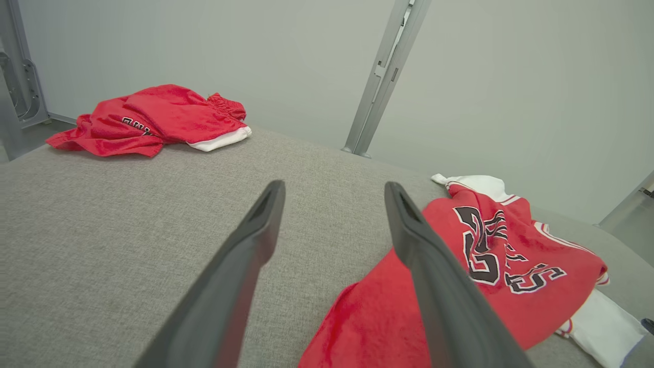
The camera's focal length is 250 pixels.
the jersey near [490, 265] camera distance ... 26.5cm
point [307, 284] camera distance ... 20.8cm
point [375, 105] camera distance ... 70.8cm
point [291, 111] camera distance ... 73.2cm
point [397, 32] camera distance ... 61.4cm
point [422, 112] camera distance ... 70.9cm
